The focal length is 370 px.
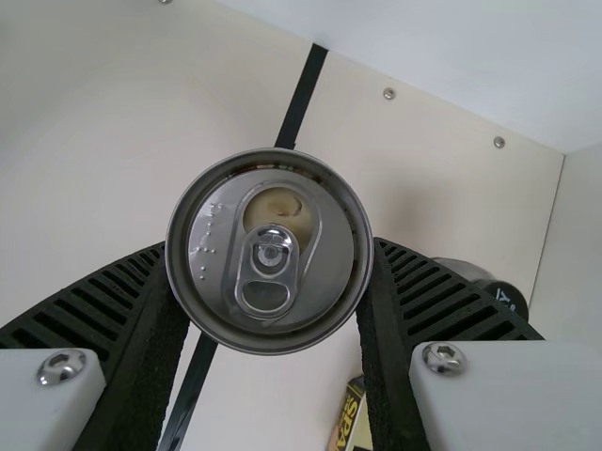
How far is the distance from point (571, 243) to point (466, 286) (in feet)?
1.260

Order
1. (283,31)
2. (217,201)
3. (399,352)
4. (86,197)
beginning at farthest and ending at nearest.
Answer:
1. (283,31)
2. (86,197)
3. (217,201)
4. (399,352)

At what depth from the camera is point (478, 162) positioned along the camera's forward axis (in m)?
0.415

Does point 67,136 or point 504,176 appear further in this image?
point 504,176

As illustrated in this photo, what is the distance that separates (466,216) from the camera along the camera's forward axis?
0.405 meters

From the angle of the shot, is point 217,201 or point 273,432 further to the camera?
point 273,432

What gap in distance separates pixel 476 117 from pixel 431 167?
8.5 centimetres

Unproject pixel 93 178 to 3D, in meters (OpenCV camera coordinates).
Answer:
(-0.196, -0.043, 0.345)

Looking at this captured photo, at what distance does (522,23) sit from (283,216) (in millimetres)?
308

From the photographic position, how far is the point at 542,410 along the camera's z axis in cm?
5.5

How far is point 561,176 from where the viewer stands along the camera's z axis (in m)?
0.431

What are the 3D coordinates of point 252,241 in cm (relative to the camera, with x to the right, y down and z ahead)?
(-1.2, 0.4, 9.4)

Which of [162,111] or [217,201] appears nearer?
[217,201]

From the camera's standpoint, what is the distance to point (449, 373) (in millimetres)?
62

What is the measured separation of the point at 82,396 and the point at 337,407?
339 mm

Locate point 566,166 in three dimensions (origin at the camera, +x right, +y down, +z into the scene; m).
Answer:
(0.309, -0.068, 0.426)

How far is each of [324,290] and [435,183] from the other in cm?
34.2

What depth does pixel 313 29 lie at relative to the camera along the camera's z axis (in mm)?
379

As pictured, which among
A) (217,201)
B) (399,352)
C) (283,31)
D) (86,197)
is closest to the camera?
(399,352)

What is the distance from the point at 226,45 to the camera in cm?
38.3

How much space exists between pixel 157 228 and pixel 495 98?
0.368m

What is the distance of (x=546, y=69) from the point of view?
0.327m

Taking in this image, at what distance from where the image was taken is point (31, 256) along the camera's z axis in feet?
1.077
